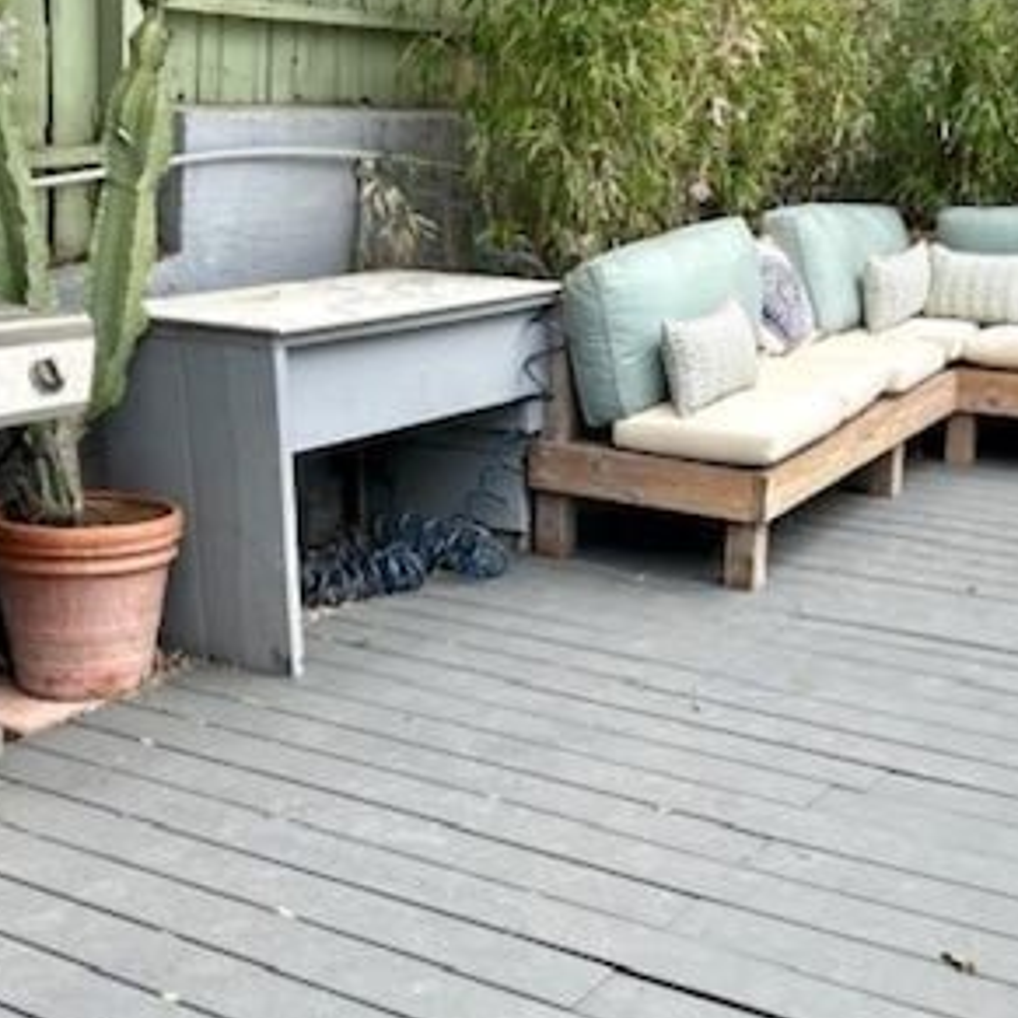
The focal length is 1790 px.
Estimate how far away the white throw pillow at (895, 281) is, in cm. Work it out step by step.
Edges: (925, 242), (871, 331)
Physical size ≈ 33.9 cm
Size in pixels = √((925 - 871)² + (331 - 242)²) = 104 px
Distance from the camera = focal length · physical size / size in pixels = 1790 · 33.9 / 104 = 583.5 cm
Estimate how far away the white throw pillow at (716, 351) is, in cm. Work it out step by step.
Edges: (740, 304), (678, 413)
Physical size ≈ 31.0 cm
Size in pixels = √((740 - 678)² + (413 - 304)²) = 125 px
Distance from the camera = focal length · physical size / size in pixels = 1790 · 31.0 / 125 = 443.9 cm
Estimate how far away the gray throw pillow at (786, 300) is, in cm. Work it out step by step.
Edges: (770, 236), (792, 351)
Physical size ≈ 34.8 cm
Size in pixels = √((792 - 770)² + (351 - 236)²) = 117 px
Distance from the camera = focal length · physical size / size in pixels = 1790 · 34.8 / 117 = 532.4 cm
